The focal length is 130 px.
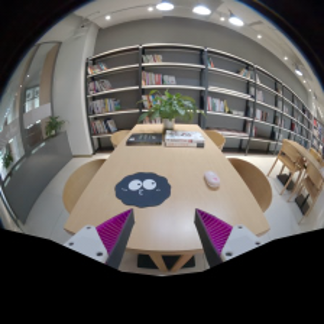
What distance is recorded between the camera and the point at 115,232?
100 millimetres

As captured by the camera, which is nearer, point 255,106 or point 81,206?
point 81,206

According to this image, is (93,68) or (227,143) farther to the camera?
(227,143)

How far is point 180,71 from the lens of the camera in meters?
1.92

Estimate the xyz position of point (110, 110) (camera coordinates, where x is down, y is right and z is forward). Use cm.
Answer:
(-98.5, -99.8, 216.6)

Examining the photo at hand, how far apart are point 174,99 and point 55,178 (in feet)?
7.95

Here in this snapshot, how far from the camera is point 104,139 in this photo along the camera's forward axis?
8.853 feet

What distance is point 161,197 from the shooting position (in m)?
0.44

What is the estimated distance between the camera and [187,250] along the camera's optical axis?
0.27 m

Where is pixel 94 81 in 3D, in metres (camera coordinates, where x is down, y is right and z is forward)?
(-1.553, -1.313, 1.819)

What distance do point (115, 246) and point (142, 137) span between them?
0.87 metres

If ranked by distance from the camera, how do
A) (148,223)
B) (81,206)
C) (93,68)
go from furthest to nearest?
(93,68) → (81,206) → (148,223)

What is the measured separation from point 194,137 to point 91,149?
236.4 cm

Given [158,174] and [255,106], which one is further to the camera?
[255,106]

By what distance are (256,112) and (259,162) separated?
3.673ft

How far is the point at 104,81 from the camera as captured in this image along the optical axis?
1855mm

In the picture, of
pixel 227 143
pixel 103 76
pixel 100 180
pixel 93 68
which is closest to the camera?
pixel 100 180

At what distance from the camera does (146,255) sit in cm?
83.0

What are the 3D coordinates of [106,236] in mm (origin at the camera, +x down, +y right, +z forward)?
(66, -49, 89)

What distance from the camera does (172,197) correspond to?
44.5cm

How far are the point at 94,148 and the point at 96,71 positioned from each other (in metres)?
1.68

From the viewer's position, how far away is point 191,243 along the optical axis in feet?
0.93

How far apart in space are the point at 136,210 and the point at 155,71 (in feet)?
7.93
